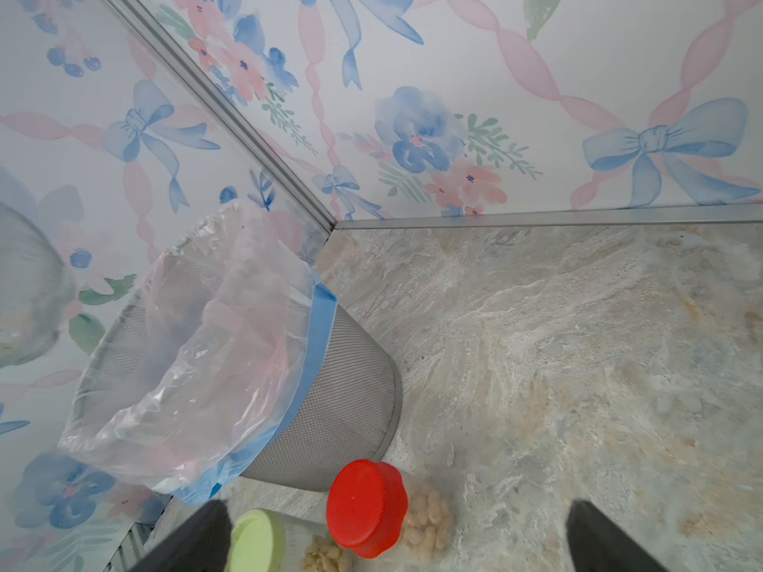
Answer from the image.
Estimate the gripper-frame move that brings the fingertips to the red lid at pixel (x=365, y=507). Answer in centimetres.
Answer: The hand-frame displacement from the fingertips to the red lid at pixel (x=365, y=507) is 3.3 cm to the left, 17.8 cm down and 13.6 cm forward.
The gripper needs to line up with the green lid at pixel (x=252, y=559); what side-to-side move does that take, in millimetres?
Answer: The sideways correction needed to align the end effector with the green lid at pixel (x=252, y=559) is 141 mm to the left.
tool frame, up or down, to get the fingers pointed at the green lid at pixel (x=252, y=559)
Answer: For pointing at the green lid at pixel (x=252, y=559), the required vertical shift in the gripper's frame is down.
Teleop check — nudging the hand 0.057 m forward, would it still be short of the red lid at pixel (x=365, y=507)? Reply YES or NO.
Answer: YES
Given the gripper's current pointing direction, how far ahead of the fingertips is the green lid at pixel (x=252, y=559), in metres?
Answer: The remaining forward travel before the fingers are even with the green lid at pixel (x=252, y=559) is 0.139 m.
